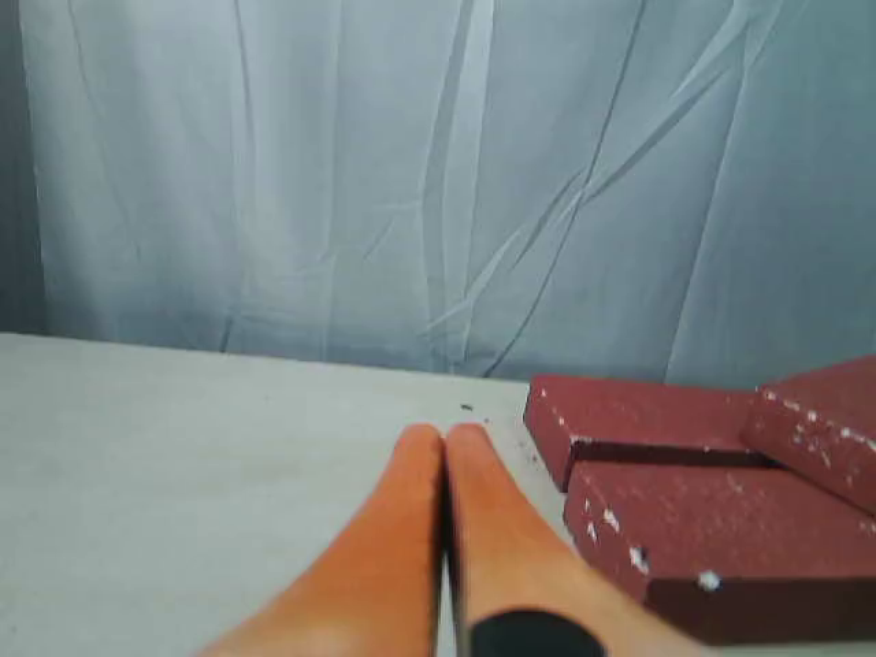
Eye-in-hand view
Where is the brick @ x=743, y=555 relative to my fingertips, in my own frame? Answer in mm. 190 mm right, 227 mm down and 240 mm forward.
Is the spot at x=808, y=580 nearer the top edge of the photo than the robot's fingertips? No.
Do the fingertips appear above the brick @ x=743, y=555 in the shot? Yes.
